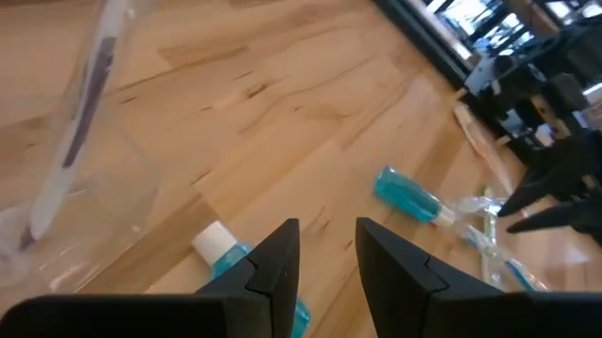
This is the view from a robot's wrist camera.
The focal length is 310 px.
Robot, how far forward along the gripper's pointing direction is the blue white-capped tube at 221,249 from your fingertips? 7.2 cm
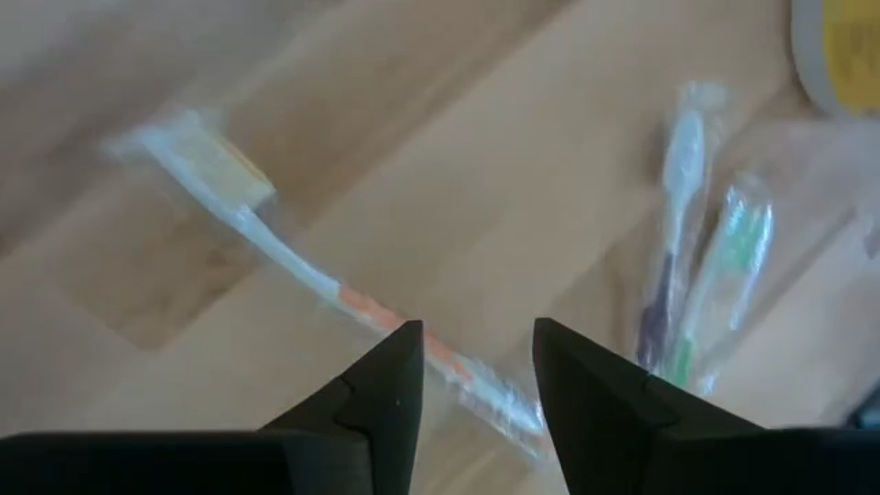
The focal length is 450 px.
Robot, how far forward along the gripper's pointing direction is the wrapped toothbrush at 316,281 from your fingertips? 4.2 cm
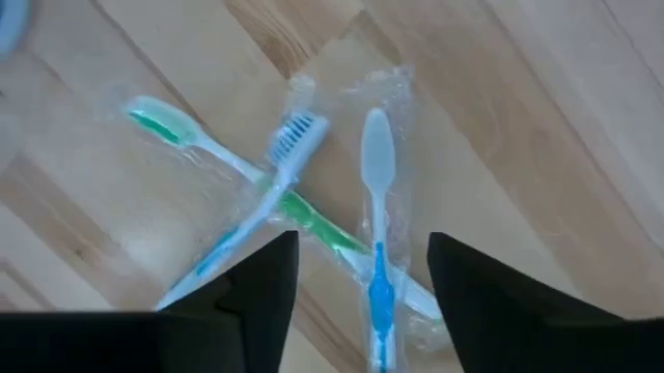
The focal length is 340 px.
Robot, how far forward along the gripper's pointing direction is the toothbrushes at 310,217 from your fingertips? 5.3 cm
